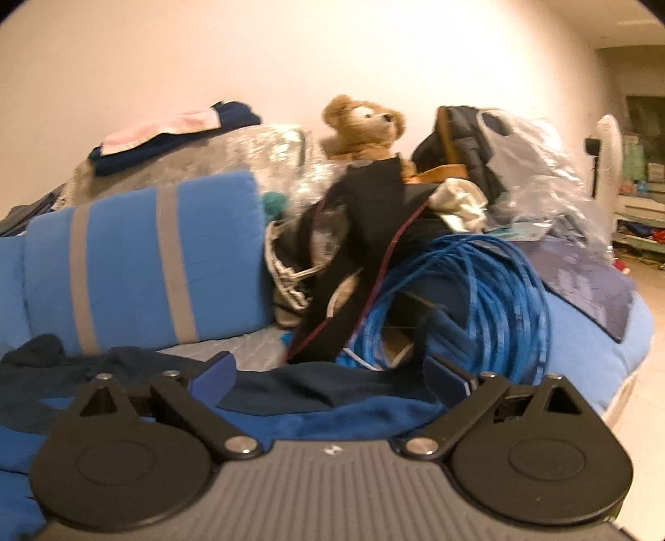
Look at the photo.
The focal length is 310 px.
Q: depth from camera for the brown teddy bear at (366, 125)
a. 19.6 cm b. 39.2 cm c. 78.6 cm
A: c
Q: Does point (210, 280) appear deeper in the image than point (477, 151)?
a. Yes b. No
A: b
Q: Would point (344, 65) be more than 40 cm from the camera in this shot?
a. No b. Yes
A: b
